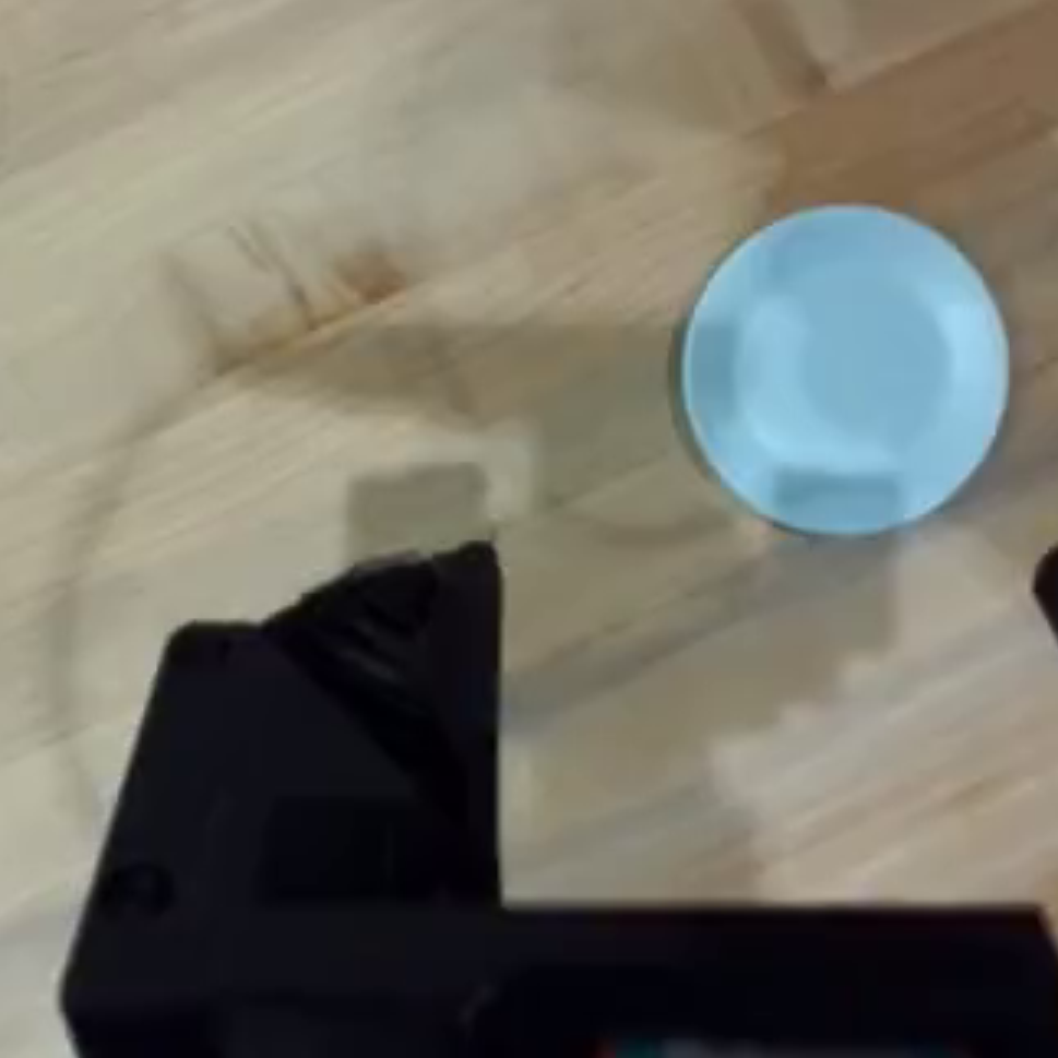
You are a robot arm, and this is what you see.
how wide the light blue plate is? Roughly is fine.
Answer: About 0.12 m, judging by the image.
